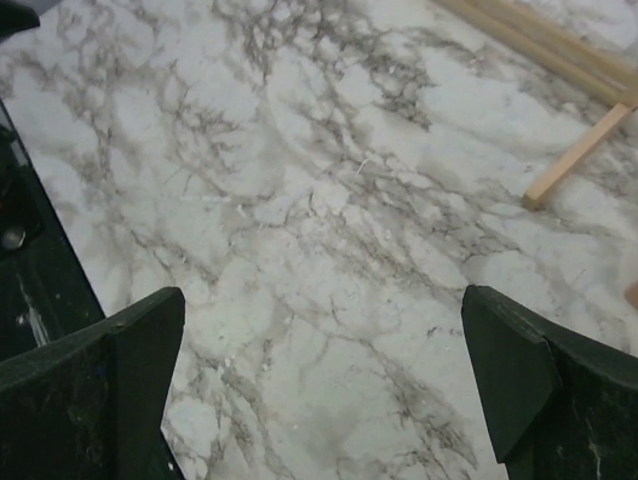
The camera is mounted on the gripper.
Check: the spot at pixel (45, 209) nearer than 10 in to camera?
Answer: No
Check: the spot at pixel (295, 421) nearer than 10 in to camera?
Answer: No
Check: the spot at pixel (392, 314) nearer than 10 in to camera?
Answer: No
